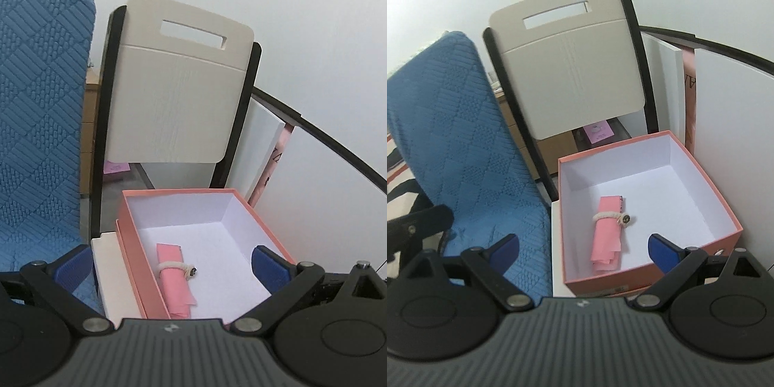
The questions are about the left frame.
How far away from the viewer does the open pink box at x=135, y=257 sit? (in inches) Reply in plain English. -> The camera sees the open pink box at x=135, y=257 at a depth of 18.6 inches.
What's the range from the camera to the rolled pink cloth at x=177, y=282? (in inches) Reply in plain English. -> Looking through the camera, the rolled pink cloth at x=177, y=282 is about 19.1 inches away.
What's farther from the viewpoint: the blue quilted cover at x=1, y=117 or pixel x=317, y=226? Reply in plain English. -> Seen from the camera, of the blue quilted cover at x=1, y=117 and pixel x=317, y=226 the further one is pixel x=317, y=226.
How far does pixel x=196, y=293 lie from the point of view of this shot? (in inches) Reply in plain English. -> From the viewpoint of this photo, pixel x=196, y=293 is 20.7 inches away.
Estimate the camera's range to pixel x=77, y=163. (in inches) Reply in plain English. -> Measured from the camera, pixel x=77, y=163 is 18.9 inches away.
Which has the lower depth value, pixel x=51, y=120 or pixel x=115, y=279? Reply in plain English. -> Depth-wise, of pixel x=51, y=120 and pixel x=115, y=279, the nearer is pixel x=51, y=120.
